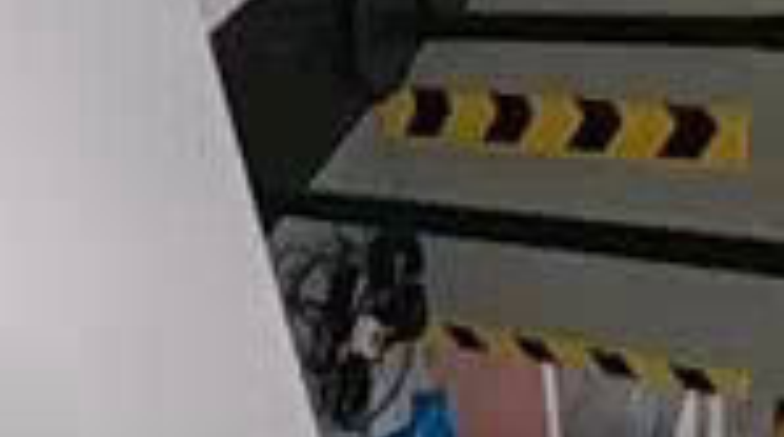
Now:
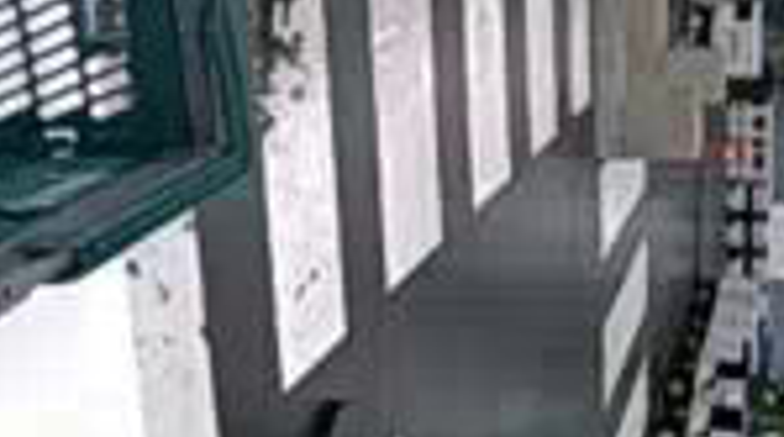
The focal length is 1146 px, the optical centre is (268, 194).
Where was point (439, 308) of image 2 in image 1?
out of view
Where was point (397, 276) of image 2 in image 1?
out of view
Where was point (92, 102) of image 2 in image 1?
out of view
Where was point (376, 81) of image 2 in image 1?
out of view
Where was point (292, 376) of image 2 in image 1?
out of view
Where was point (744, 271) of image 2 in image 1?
out of view
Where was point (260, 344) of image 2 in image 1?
out of view
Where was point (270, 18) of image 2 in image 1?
out of view
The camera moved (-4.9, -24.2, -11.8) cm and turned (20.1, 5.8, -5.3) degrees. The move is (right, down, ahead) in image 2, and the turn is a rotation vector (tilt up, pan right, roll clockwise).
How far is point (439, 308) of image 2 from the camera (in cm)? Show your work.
In image 1: out of view, so can't triangulate
Depth by eye: about 382.4 cm
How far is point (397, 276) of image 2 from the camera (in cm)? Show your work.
In image 1: out of view, so can't triangulate
Depth by eye: about 340.2 cm
